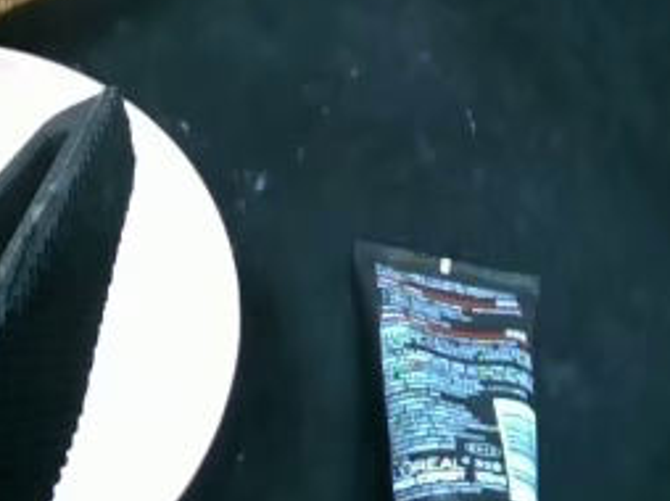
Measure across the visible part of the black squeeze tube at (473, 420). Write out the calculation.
Actual span ≈ 5.0 cm
Edge pixels: (386, 420), (534, 420)
Span in pixels = 534 − 386 = 148 px
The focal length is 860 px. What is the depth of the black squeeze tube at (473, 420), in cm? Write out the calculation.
Distance from the camera = focal length × actual span / span in pixels = 860 × 5.0 / 148 = 29.1 cm
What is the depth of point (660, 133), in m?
0.40
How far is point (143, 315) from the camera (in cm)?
26.6
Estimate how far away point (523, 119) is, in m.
0.38
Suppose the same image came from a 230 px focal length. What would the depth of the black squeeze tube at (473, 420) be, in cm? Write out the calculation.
Distance from the camera = focal length × actual span / span in pixels = 230 × 5.0 / 148 = 7.8 cm
